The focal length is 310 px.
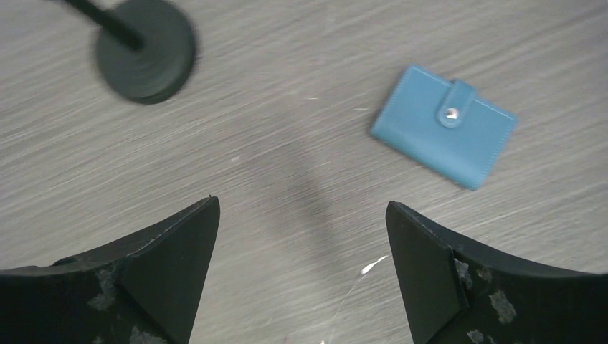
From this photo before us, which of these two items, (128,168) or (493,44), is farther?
(128,168)

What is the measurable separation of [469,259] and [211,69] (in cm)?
30.2

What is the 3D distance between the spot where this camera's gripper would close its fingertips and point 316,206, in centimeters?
14.7

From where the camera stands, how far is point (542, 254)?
0.273 meters

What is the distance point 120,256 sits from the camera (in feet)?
0.263

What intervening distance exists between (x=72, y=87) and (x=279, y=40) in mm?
229

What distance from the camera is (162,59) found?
303 millimetres

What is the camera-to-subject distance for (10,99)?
13.23 inches

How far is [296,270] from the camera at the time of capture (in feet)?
0.961

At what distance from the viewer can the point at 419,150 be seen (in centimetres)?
27.3

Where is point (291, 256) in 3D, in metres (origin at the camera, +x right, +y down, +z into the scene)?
(-0.014, 0.079, 0.294)

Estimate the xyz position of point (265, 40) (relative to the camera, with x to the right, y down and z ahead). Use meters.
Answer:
(-0.040, -0.134, 0.311)

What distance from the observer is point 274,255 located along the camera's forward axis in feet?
0.971

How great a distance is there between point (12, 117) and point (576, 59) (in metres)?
0.570

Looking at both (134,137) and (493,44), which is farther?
(134,137)

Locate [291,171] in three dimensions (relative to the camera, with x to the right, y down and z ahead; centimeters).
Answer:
(-1.4, -0.1, 30.0)

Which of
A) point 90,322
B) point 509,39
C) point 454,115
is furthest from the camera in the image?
point 509,39

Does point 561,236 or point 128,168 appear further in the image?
point 128,168

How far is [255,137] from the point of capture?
1.002 feet

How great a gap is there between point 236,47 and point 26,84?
0.237m

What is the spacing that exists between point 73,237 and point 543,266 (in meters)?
0.388

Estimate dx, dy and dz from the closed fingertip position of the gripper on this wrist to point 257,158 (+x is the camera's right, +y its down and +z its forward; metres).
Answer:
(-0.044, -0.031, 0.154)

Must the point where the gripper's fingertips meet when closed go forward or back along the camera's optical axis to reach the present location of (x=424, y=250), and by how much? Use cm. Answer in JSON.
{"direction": "back", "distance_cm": 4.7}

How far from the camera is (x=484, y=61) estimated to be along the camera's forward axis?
289 mm

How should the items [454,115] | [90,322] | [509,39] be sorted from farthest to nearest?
[509,39] > [454,115] > [90,322]

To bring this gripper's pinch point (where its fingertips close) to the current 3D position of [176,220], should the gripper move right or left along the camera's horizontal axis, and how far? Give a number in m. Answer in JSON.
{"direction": "left", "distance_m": 0.044}

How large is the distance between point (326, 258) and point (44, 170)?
0.312m
